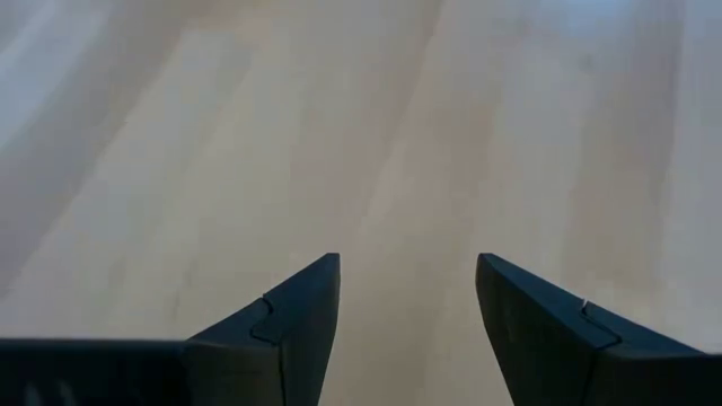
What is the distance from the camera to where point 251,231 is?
0.176 m

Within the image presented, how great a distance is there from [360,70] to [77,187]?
0.162 m

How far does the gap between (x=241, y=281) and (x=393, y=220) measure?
0.077m

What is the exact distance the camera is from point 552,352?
6.4 centimetres

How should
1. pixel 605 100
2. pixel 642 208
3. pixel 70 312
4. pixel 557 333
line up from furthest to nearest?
pixel 605 100 > pixel 642 208 > pixel 70 312 > pixel 557 333

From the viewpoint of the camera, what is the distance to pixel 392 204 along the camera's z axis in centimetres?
18.3

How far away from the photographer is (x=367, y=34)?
222mm

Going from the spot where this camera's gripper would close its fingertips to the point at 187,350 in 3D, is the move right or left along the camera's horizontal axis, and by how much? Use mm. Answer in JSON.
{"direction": "left", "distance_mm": 27}

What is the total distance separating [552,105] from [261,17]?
0.597 ft

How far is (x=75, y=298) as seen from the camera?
6.43 inches

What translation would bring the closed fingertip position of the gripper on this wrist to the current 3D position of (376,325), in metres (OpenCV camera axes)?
(-0.005, 0.034, 0.053)

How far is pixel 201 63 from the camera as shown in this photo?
211 millimetres

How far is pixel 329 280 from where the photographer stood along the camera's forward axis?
0.088 meters

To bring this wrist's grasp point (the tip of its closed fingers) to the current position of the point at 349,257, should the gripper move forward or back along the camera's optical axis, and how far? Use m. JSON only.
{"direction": "forward", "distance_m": 0.063}

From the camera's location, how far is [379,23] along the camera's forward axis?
8.88 inches

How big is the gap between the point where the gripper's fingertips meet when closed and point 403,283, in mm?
62

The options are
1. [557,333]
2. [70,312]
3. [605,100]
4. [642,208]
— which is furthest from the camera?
[605,100]

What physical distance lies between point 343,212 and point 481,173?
7.5 cm

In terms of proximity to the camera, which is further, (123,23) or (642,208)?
(123,23)

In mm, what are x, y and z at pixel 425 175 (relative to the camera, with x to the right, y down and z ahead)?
(32, -16, 189)

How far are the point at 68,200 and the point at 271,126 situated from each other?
107 mm

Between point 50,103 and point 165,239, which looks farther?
point 50,103

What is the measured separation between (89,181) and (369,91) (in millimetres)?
154

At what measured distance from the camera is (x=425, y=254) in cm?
17.4

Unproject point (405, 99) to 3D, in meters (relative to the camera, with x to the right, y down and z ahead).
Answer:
(0.023, -0.060, 0.206)

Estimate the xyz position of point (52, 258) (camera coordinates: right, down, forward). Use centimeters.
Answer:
(-14.6, 2.4, 16.9)

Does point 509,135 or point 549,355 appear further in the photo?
point 509,135
